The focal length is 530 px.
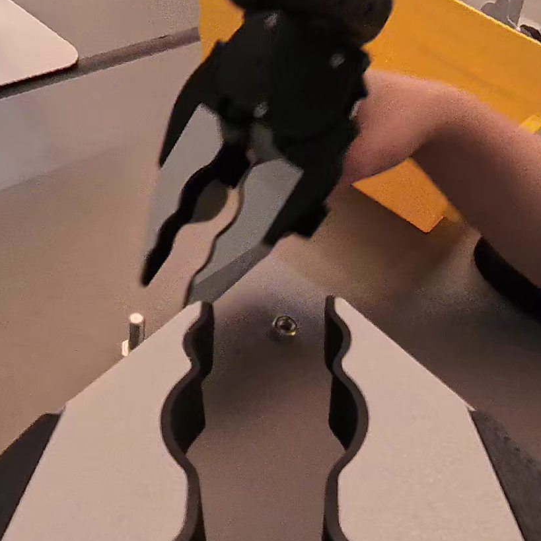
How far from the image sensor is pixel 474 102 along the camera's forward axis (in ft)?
1.130

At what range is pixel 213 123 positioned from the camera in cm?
29.4

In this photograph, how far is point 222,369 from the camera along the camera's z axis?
33.3 cm

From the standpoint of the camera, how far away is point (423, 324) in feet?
1.310

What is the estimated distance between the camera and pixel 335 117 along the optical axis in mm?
268

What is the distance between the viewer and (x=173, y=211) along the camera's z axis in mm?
295

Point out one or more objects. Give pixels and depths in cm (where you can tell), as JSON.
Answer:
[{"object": "small silver nut", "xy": [283, 325], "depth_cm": 36.9}, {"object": "silver bolt", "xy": [134, 329]}]

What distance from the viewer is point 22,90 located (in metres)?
0.495

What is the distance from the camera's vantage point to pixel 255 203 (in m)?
0.282

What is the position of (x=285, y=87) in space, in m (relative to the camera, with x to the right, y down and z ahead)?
(0.007, -0.086, 0.277)
